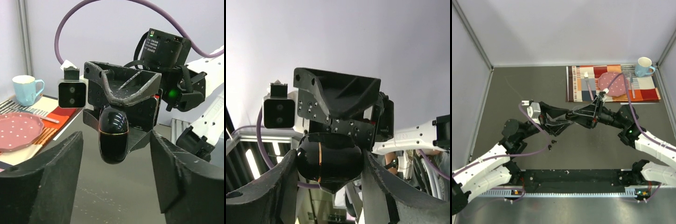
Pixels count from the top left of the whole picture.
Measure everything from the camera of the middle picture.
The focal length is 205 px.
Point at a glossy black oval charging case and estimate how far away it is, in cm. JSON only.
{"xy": [327, 161], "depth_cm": 12.7}
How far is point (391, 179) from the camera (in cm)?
9.3
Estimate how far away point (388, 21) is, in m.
0.617
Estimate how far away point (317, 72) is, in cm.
22.4
